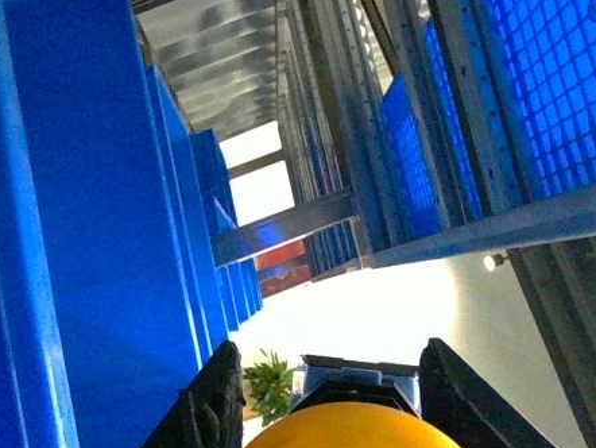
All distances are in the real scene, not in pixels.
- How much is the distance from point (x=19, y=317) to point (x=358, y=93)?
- 89.4 centimetres
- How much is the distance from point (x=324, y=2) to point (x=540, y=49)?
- 65.0 centimetres
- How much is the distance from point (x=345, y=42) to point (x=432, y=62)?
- 35.1 centimetres
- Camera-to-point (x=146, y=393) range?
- 47.9 centimetres
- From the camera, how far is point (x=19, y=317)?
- 17.8 centimetres
